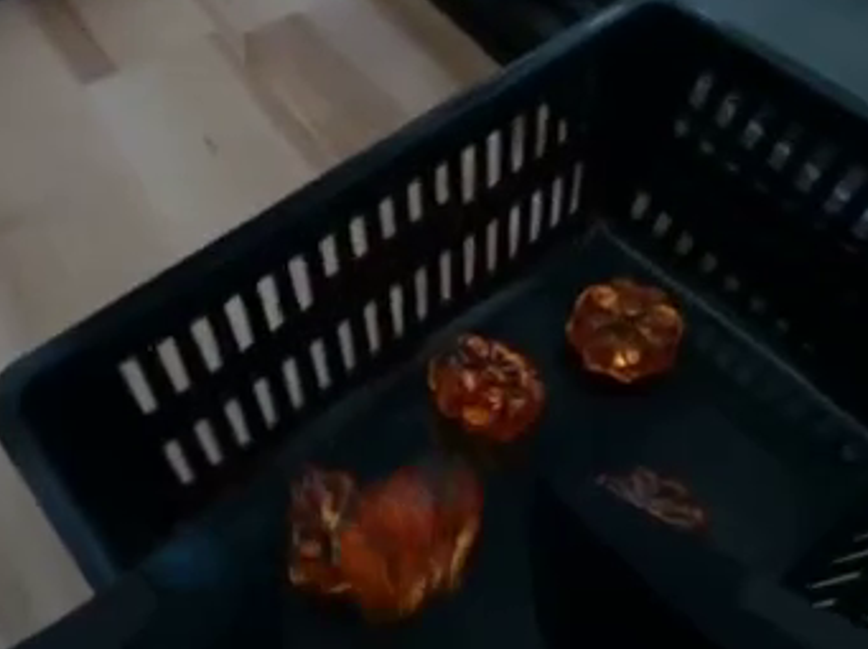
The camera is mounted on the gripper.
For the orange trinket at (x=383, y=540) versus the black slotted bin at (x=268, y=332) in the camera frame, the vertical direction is down.
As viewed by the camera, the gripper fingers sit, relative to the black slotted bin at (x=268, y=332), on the right.
